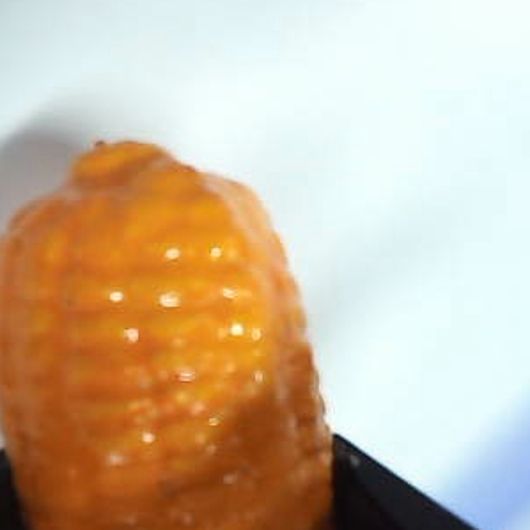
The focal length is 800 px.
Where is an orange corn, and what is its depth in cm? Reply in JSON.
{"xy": [169, 442], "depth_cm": 10.2}
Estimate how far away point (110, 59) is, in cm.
15.9
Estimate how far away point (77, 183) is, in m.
0.115
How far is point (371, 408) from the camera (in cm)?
19.0
